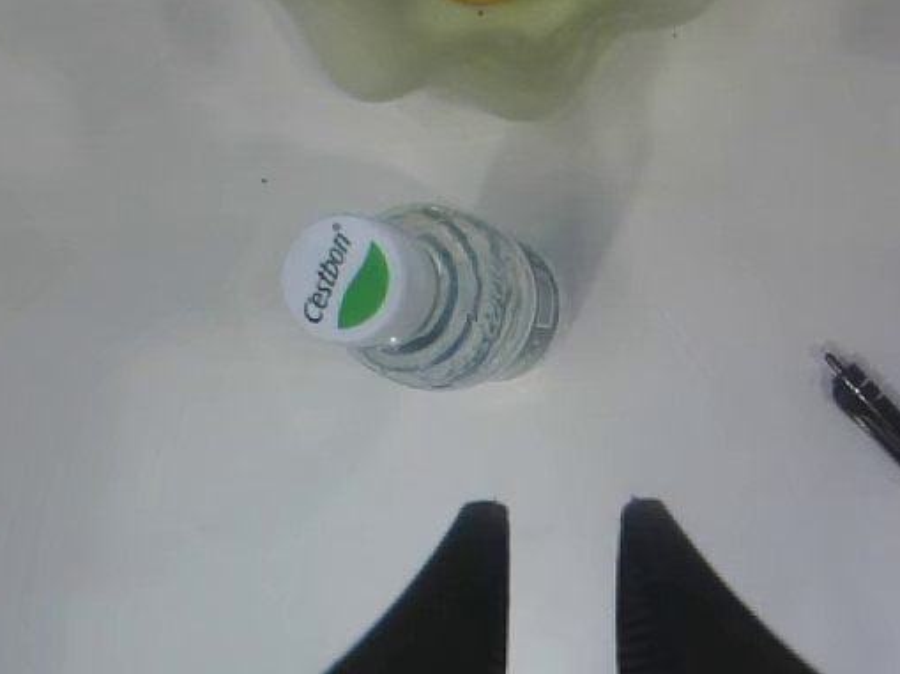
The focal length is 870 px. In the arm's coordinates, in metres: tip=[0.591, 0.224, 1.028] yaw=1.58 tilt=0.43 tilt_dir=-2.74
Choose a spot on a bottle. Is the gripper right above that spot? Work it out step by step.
Bottle: pixel (435, 301)
Going straight down, the gripper lands at: (657, 429)
Offset right in the image ≈ -0.049 m
Offset up in the image ≈ 0.043 m
Image right, in the arm's axes = (cos(yaw), sin(yaw)) = (cos(1.58), sin(1.58)) = (-0.009, 1.000)
Image up, in the arm's axes = (-sin(yaw), cos(yaw)) = (-1.000, -0.009)
Move = offset right × image right + offset up × image up = -0.049 × (-0.009, 1.000) + 0.043 × (-1.000, -0.009) = (-0.043, -0.049) m
Goal = tip + move = (0.591, 0.224) + (-0.043, -0.049) = (0.548, 0.175) m
Length of the move = √((-0.043)² + (-0.049)²) = 0.065 m
Lined up (within 0.02 m)? 0.065 ≥ 0.02, so no
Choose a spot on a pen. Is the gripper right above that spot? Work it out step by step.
Pen: pixel (856, 395)
Going straight down, the gripper lands at: (657, 429)
Offset right in the image ≈ 0.078 m
Offset up in the image ≈ 0.016 m
Image right, in the arm's axes = (cos(yaw), sin(yaw)) = (cos(1.58), sin(1.58)) = (-0.009, 1.000)
Image up, in the arm's axes = (-sin(yaw), cos(yaw)) = (-1.000, -0.009)
Move = offset right × image right + offset up × image up = 0.078 × (-0.009, 1.000) + 0.016 × (-1.000, -0.009) = (-0.017, 0.078) m
Goal = tip + move = (0.591, 0.224) + (-0.017, 0.078) = (0.574, 0.302) m
Length of the move = √((-0.017)² + 0.078²) = 0.080 m
Lined up (within 0.02 m)? 0.080 ≥ 0.02, so no
